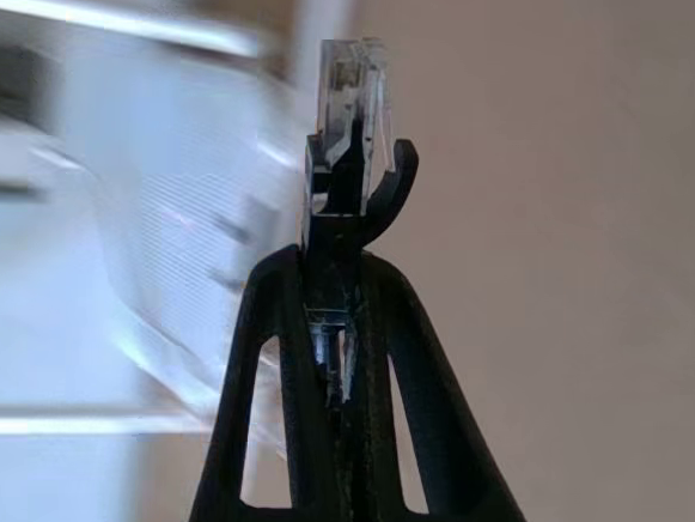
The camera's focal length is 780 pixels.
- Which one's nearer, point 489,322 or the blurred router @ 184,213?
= point 489,322
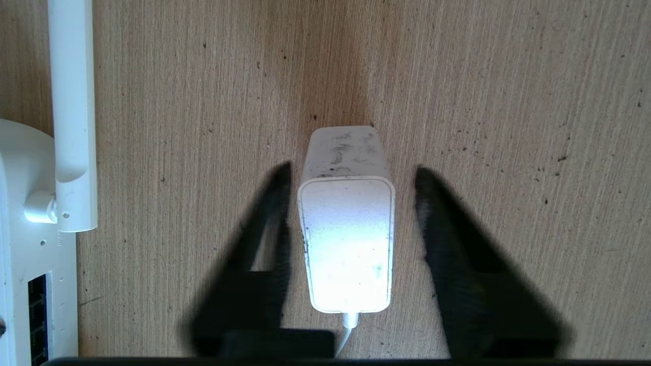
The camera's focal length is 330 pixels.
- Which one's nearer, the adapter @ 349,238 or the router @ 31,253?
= adapter
